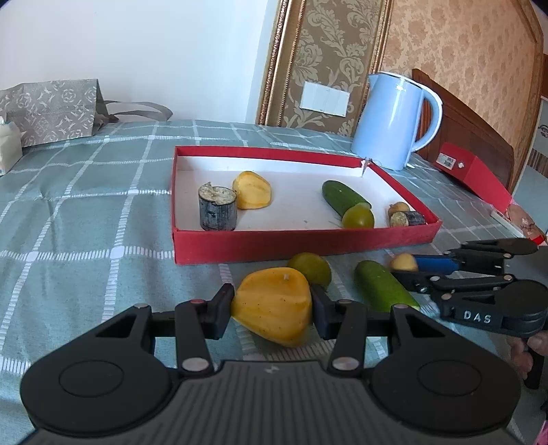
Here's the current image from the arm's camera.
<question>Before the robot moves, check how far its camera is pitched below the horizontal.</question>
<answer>About 33 degrees</answer>
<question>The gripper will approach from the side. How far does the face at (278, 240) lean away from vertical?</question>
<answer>About 4 degrees</answer>
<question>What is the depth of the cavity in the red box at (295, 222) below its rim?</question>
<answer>About 3.0 cm</answer>
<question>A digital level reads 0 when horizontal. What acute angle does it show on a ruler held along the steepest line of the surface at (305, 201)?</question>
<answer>About 1 degree</answer>
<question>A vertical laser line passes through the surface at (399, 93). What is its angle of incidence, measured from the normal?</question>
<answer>About 87 degrees</answer>
